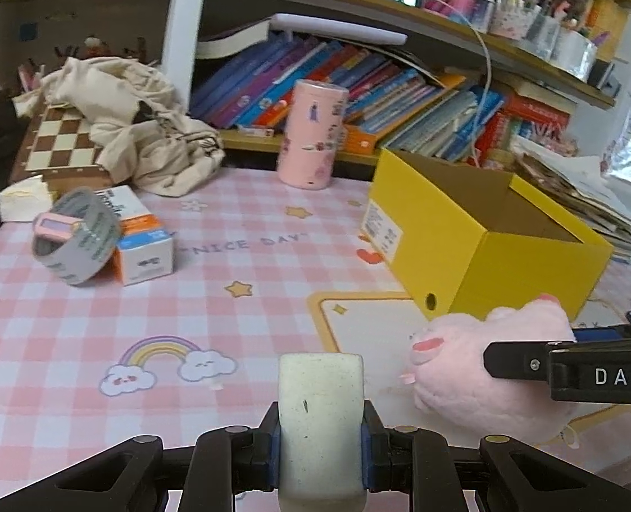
**Question:** For pixel (488,105) and pixel (65,183), whose distance to the camera is larger? Return JSON.
**Answer:** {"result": "pixel (488,105)"}

**Question:** Report the depth value at pixel (76,287). Answer in centimeters. Return JSON.
**Answer:** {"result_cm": 35.7}

**Question:** Which one is deeper in the image, pixel (67,28) or pixel (19,284)? Return JSON.
**Answer:** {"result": "pixel (67,28)"}

